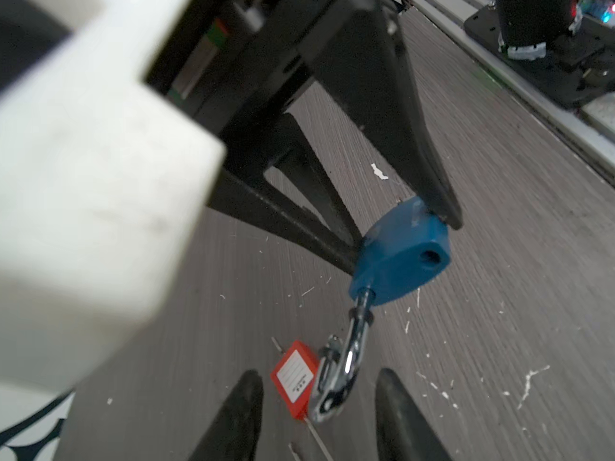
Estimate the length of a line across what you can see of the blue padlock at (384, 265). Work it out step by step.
True size ≈ 3.9 cm
Opposite edges: (349, 294), (441, 220)
Size in pixels = √((441 − 349)² + (294 − 220)²) = 118 px
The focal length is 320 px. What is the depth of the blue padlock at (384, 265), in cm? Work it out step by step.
Depth = focal length × true size ÷ size in pixels = 320 × 3.9 ÷ 118 = 10.6 cm
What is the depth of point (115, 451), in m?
0.379
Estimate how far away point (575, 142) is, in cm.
27.9
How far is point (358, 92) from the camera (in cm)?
8.2
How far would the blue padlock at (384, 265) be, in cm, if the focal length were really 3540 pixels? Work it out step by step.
Depth = focal length × true size ÷ size in pixels = 3540 × 3.9 ÷ 118 = 117.0 cm
